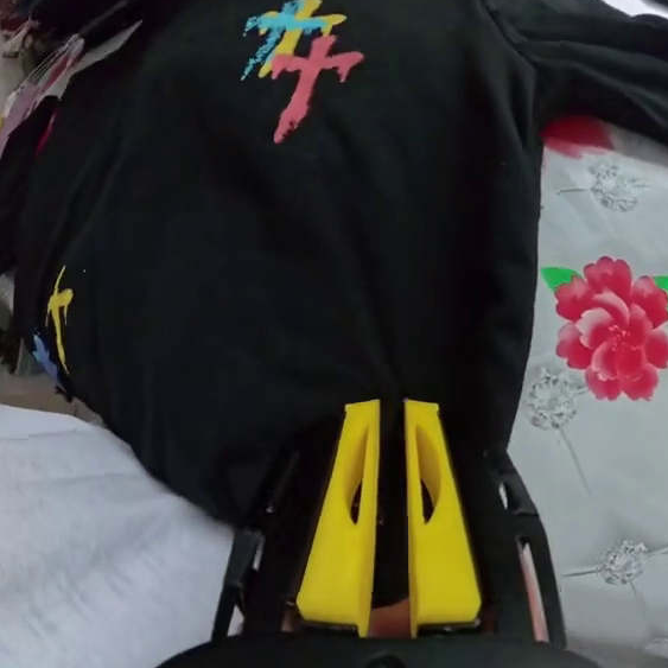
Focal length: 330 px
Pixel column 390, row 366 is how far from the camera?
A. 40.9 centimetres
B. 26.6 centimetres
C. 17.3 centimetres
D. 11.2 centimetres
C
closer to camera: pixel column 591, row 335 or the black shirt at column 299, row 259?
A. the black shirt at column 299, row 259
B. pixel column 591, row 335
B
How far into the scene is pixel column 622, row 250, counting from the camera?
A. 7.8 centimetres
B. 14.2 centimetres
B
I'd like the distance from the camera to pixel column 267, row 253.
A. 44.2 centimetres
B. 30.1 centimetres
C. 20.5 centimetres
C
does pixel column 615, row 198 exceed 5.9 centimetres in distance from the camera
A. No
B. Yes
B
